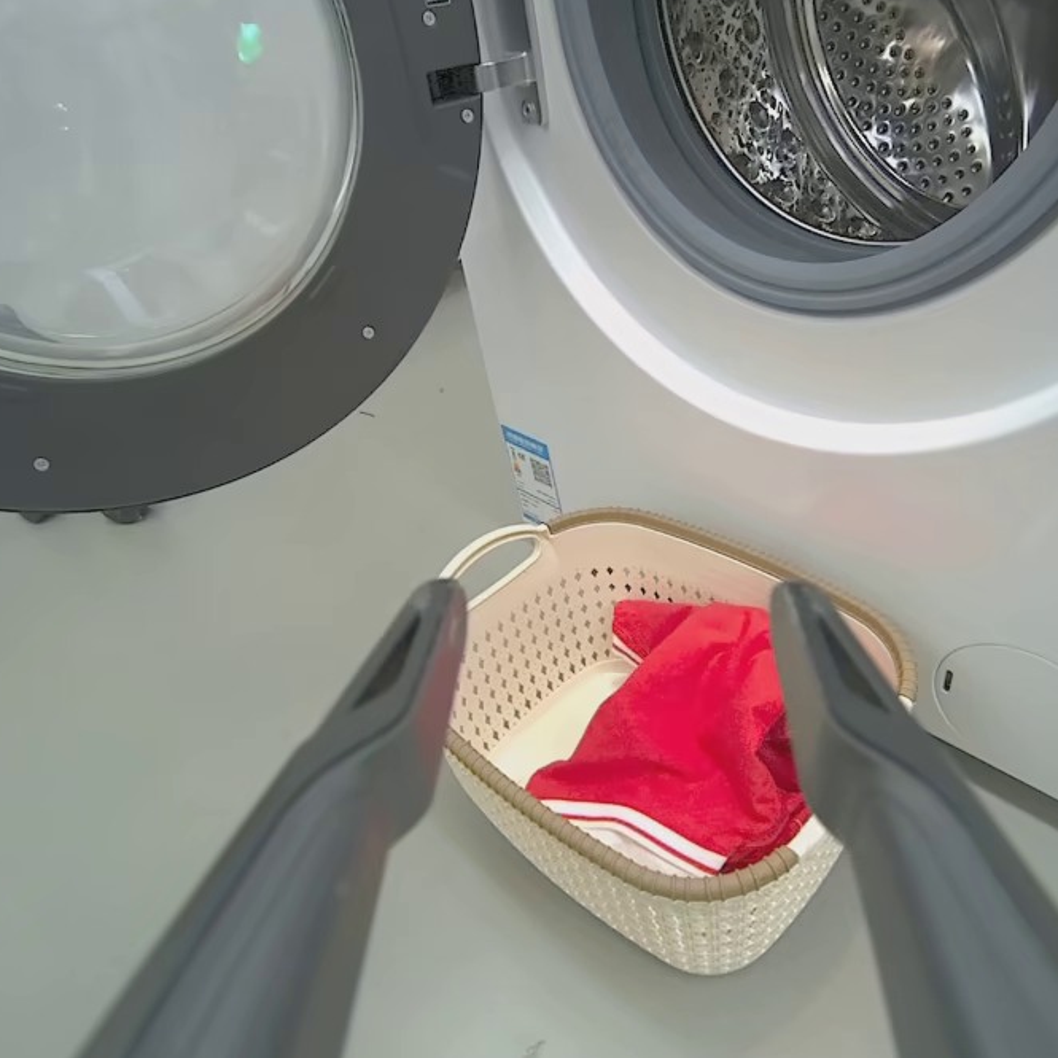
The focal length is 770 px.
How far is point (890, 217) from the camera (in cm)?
66.7
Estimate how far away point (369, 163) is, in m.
0.440
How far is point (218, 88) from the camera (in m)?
0.377
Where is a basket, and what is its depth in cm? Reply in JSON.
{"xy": [619, 554], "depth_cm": 57.2}
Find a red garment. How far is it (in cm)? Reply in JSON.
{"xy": [683, 758], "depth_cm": 46.9}
